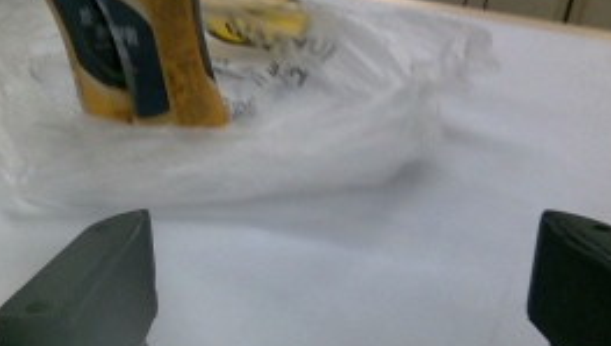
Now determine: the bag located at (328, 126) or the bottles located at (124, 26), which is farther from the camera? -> the bag
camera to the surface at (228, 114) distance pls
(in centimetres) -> 32.3 cm
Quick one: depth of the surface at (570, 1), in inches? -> 56.0 in
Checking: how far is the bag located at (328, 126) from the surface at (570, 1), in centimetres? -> 137.0 cm
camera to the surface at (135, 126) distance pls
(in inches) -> 12.3 in
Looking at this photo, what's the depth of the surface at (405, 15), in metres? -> 0.478 m
